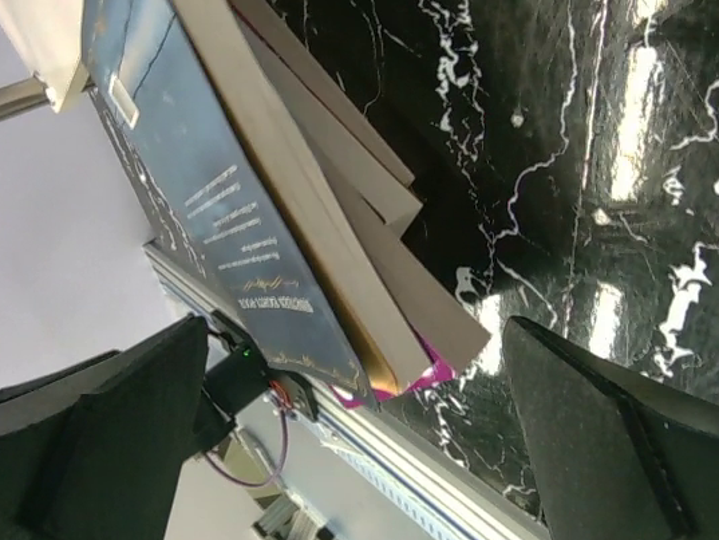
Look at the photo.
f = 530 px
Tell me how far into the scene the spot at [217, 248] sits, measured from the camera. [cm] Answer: 28.2 centimetres
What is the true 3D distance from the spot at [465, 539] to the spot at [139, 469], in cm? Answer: 44.4 centimetres
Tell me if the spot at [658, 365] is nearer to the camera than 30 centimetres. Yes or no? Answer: yes
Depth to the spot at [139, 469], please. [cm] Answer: 10.5 centimetres
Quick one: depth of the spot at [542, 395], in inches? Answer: 4.6 inches
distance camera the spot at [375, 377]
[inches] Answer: 8.8 inches
